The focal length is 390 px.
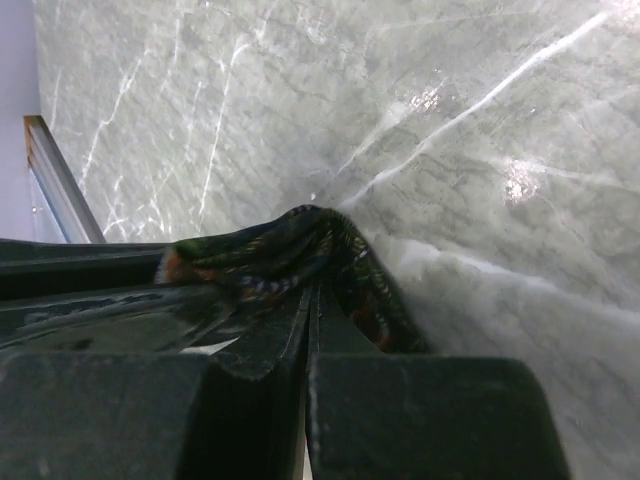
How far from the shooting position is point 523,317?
0.11 metres

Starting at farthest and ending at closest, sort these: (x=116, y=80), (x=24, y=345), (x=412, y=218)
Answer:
(x=116, y=80), (x=412, y=218), (x=24, y=345)

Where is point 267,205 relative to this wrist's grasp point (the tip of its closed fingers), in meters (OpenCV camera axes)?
(-0.021, -0.033, 0.024)

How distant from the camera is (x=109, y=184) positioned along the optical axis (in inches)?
12.56

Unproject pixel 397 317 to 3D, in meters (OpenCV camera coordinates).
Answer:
(0.023, 0.027, 0.132)

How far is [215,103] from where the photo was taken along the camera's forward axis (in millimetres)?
182

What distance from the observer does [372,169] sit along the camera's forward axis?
5.06 inches

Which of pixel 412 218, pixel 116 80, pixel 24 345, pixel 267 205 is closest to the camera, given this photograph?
pixel 24 345

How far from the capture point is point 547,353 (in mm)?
103

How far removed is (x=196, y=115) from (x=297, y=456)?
168 mm

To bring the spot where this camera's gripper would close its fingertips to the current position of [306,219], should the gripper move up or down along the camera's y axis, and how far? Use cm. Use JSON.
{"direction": "up", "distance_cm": 2.5}

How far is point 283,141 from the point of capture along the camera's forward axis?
0.16 metres

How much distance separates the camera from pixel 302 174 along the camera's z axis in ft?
0.50

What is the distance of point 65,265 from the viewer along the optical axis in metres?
0.09

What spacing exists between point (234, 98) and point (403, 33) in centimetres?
8.7

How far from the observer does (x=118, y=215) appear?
322 mm

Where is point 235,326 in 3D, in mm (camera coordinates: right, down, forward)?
(-29, 28, 124)

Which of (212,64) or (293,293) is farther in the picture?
(212,64)

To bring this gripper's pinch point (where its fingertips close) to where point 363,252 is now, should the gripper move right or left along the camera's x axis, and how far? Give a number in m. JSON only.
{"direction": "right", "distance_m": 0.018}

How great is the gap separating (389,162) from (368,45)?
0.117 feet

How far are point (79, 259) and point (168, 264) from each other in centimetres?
2.1

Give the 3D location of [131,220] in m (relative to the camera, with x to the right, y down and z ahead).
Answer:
(-0.152, -0.013, 0.303)

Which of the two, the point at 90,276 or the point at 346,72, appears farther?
the point at 346,72

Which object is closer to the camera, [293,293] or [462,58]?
[462,58]

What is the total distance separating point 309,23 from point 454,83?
5.8 centimetres

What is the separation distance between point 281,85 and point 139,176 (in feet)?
0.54

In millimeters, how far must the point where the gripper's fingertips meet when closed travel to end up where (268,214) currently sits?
44
